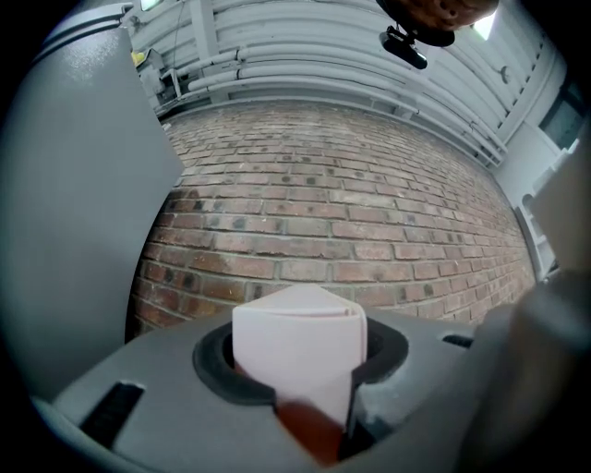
Question: Now determine: the surface at [374, 226] or the surface at [370, 118], which is farther from the camera?
[1] the surface at [374, 226]
[2] the surface at [370, 118]
Answer: 2

Question: how far between the surface at [239, 218] and the surface at [403, 275]
[1] 34 centimetres
[2] 48 centimetres
Answer: 2

Question: I'd like the distance from the camera to the surface at [239, 218].
[1] 24 centimetres
[2] 37 centimetres
[3] 15 centimetres
Answer: 2

Question: From the surface at [266, 242], how far is the surface at [370, 118]?
[1] 53 centimetres
[2] 115 centimetres
Answer: 2

Question: How much distance separates the camera from the surface at [403, 275]?
[1] 138 centimetres
[2] 15 centimetres
[3] 32 centimetres
[4] 66 centimetres
Answer: 3

Question: Depth to the surface at [266, 242], please.
[1] 35 centimetres
[2] 73 centimetres
Answer: 1

